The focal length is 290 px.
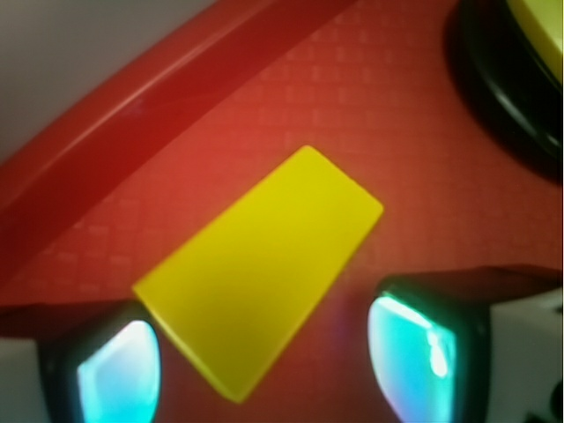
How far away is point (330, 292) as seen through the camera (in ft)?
0.249

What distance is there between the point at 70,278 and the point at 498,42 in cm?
13.9

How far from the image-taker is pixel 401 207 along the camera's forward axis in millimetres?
81

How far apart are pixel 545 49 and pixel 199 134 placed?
0.325 feet

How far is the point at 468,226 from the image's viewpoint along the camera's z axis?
0.080 meters

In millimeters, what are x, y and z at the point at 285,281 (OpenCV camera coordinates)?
(4, 16, 71)

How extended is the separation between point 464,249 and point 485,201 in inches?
0.66

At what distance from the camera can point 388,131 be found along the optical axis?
0.087 metres

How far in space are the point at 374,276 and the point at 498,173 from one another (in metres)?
0.051

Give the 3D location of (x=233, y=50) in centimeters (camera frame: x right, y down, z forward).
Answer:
(-1.0, -4.6, 7.9)

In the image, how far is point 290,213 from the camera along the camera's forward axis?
75 millimetres

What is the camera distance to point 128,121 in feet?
0.235

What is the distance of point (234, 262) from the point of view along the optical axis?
0.072m

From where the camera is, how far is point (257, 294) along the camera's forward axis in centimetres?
7.0

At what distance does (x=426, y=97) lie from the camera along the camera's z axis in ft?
0.294

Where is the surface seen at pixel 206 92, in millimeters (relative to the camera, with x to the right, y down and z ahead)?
(-18, -35, 82)

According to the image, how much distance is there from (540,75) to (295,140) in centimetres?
7.0
